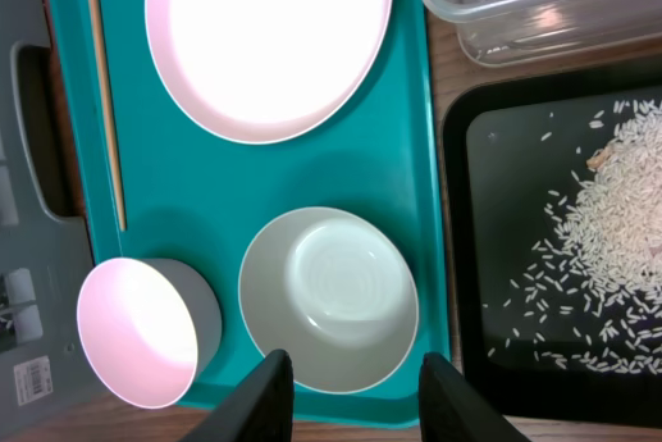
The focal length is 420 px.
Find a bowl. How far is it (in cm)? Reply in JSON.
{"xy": [327, 288], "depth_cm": 30.4}
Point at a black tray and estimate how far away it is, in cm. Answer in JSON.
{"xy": [498, 185], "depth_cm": 25.9}
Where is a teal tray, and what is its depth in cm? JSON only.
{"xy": [210, 185], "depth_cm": 33.2}
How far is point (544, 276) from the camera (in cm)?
25.7
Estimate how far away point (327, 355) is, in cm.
29.7
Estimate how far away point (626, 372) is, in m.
0.25
